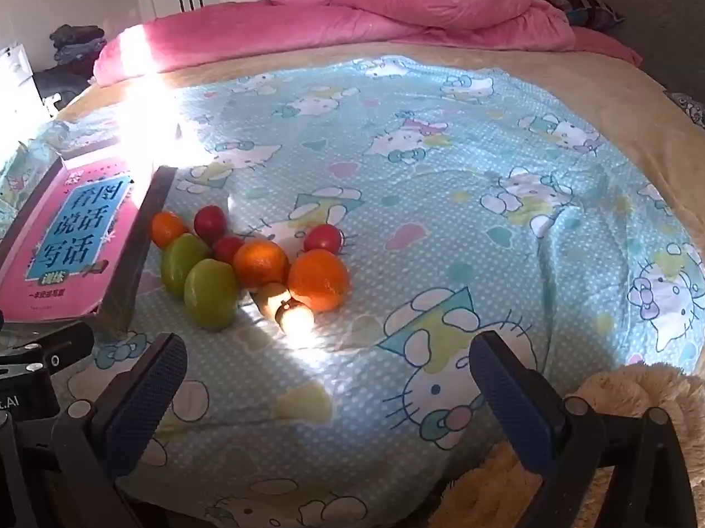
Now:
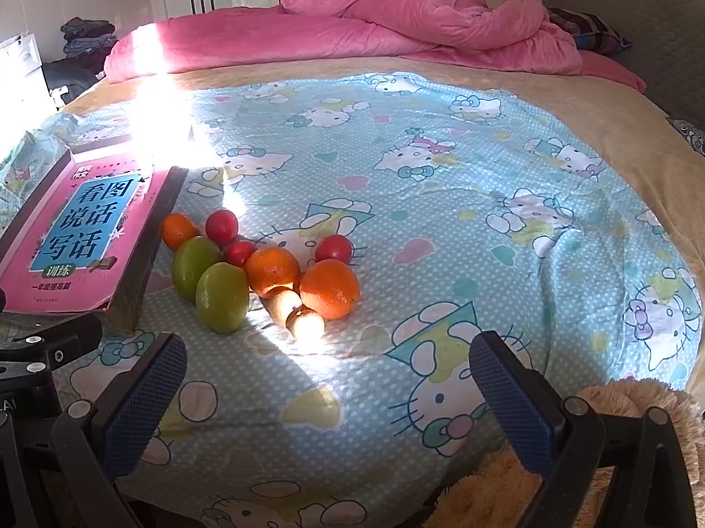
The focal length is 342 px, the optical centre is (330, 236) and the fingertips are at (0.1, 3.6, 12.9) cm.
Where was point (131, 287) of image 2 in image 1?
[122, 289]
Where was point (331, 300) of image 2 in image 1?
[320, 291]
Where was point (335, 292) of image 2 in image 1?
[322, 283]
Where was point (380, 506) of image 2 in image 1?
[381, 501]
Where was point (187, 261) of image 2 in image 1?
[175, 260]
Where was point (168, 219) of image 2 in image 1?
[157, 219]
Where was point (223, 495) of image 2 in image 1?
[224, 494]
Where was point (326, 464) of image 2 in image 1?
[322, 461]
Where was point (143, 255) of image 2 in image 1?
[133, 256]
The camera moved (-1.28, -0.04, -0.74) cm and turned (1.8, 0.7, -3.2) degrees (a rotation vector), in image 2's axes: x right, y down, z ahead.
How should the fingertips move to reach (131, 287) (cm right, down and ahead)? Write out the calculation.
Match in image 1: (122, 289)
Lens distortion: too large to triangulate
Estimated depth ~ 24.0 cm
Right of the camera ~ -16.0 cm
Down from the camera ~ 4.1 cm
From the fingertips = (right, down, depth) - fingertips = (-16.0, 4.1, 24.0) - (0.1, 3.6, 12.9) = (-16.1, 0.5, 11.1) cm
Between the fingers? no
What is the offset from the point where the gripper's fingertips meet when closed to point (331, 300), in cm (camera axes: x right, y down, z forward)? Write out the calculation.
Match in image 1: (320, 291)
Lens distortion: small
With the camera's turn undone = (320, 291) rotated by (-1.8, -0.7, 3.2) degrees = (312, 301)
Shift in x = 312 - 331 = -19 px
Pixels from centre = 312 - 330 = -18 px
Depth = (focal length * move right - pixels from centre * move ahead) / shift = (342 * (-1.28) - (-18) * (-0.74)) / (-19) = (-437.76 - 13.32) / (-19) = -451.08 / (-19) = 23.7 cm
Right of the camera = (x - centre x) * depth / focal length = (331 - 330) * 23.7 / 342 = 0.1 cm
Down from the camera = (y - centre y) * depth / focal length = (300 - 236) * 23.7 / 342 = 4.4 cm
From the fingertips = (right, down, depth) - fingertips = (0.1, 4.4, 23.7) - (0.1, 3.6, 12.9) = (0.0, 0.8, 10.8) cm
Between the fingers? no
